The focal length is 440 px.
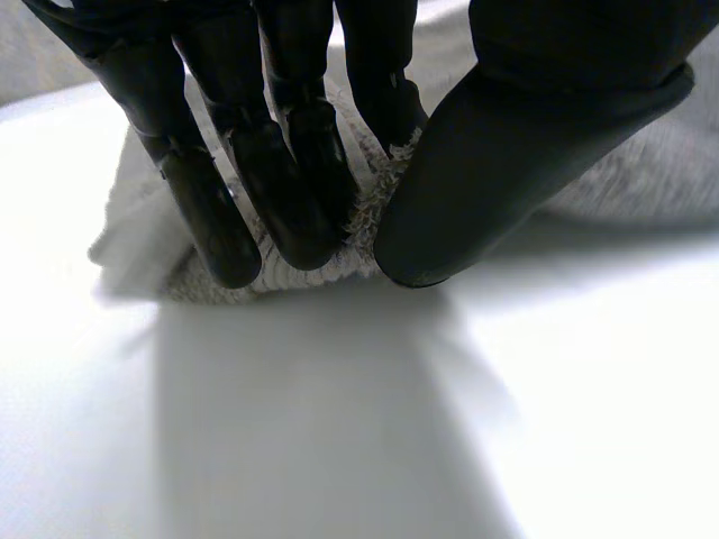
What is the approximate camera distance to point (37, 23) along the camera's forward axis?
56.8 cm

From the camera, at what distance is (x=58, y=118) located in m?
0.524

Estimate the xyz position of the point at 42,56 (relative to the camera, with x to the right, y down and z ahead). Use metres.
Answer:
(-0.427, -0.291, 0.587)

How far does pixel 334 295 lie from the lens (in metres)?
0.308

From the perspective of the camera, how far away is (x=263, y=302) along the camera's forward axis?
306 mm

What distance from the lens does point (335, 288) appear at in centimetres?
31.2

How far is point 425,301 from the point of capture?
303 millimetres

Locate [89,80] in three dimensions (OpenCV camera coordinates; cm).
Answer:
(-38.3, -27.3, 61.7)

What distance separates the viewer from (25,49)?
57.8 centimetres

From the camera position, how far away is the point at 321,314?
0.976 ft

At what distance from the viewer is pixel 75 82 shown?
2.008 feet
